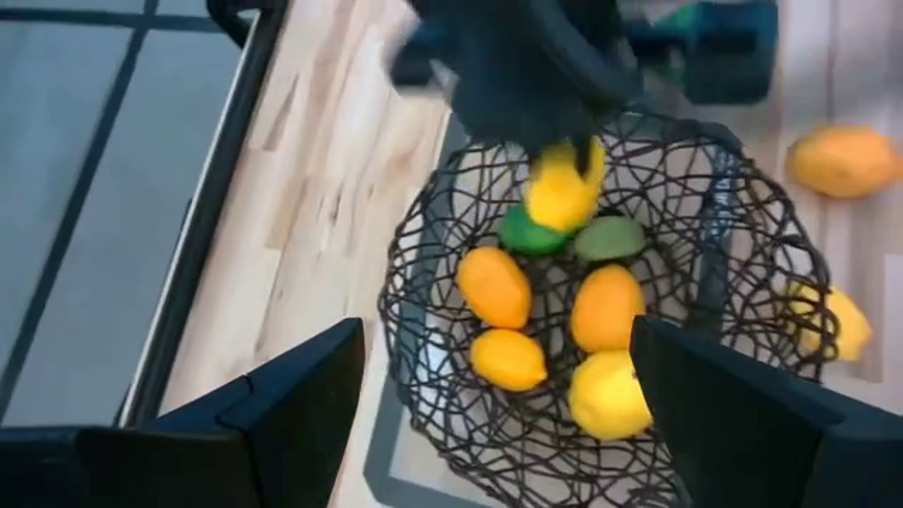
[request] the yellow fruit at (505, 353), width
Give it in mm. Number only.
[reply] 48
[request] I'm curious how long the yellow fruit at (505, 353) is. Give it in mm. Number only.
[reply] 68
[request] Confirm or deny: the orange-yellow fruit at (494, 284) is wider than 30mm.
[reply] Yes
